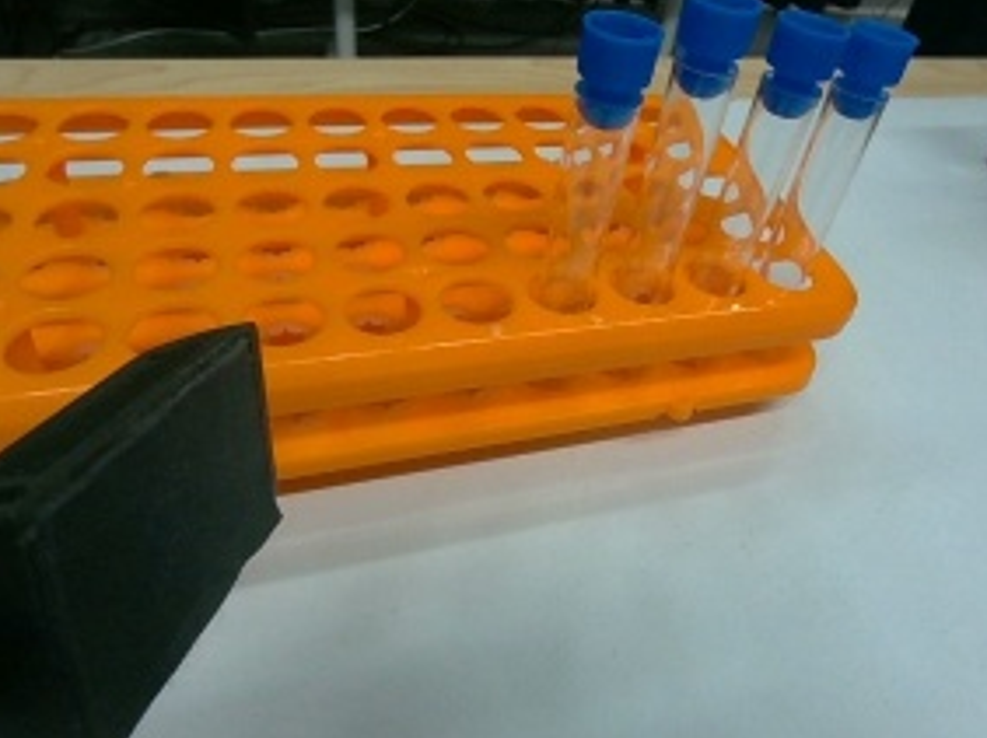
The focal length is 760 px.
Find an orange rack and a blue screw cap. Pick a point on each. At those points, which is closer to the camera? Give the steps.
Orange rack: at (89, 229), depth ≈ 19.3 cm
Blue screw cap: at (722, 12), depth ≈ 15.1 cm
Comparison: 15.1 < 19.3
Closer: blue screw cap
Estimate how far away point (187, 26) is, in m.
1.69
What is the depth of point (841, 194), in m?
0.20
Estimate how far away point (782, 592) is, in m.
0.20
